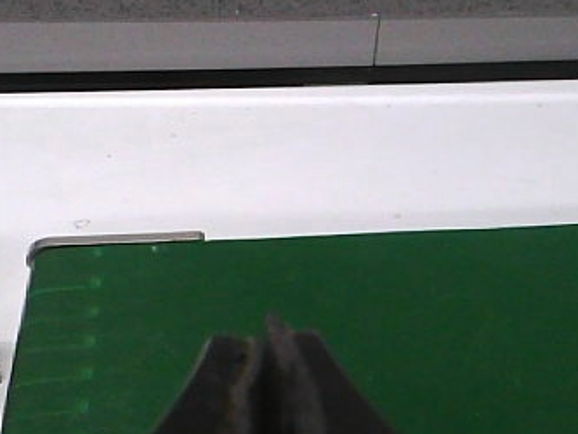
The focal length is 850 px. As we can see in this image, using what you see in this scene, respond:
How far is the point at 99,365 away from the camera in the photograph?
0.343 metres

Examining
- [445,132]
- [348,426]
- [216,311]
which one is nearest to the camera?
[348,426]

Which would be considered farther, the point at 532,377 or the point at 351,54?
the point at 351,54

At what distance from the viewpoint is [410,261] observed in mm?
379

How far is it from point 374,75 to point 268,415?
48.3 cm

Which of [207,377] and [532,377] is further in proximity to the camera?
[532,377]

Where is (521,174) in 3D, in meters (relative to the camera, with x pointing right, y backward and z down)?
(0.138, -0.511, -0.025)

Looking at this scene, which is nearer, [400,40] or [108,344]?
[108,344]

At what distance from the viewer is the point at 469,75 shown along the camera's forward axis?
0.569m

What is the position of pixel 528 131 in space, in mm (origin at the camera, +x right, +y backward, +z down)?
(149, -536, -54)

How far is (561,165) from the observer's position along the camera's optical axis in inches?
20.33

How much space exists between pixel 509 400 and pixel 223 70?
31.3 centimetres

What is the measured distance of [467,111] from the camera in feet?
1.797

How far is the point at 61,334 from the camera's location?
351 millimetres

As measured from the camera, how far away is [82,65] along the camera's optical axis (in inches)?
21.75

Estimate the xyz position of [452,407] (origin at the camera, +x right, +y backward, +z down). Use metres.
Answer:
(0.063, -0.333, 0.073)

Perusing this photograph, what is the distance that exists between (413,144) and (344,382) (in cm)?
44.3

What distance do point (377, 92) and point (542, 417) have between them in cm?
28.1

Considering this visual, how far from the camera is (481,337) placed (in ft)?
1.160

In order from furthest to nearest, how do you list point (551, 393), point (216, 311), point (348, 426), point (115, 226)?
1. point (115, 226)
2. point (216, 311)
3. point (551, 393)
4. point (348, 426)

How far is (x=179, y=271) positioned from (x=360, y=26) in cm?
23.7

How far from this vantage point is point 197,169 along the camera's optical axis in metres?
0.511

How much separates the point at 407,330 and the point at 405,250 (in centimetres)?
4.2
